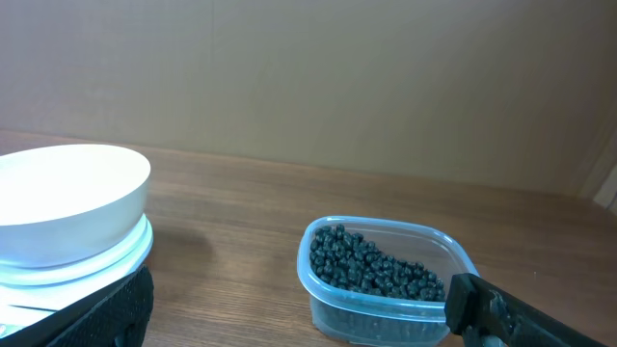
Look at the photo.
The forward distance from the fingertips along the gripper's axis to the white bowl at (73, 186) is 0.256 m.
I need to move sideways to line up with the white bowl at (73, 186), and the move is 0.278 m to the left.
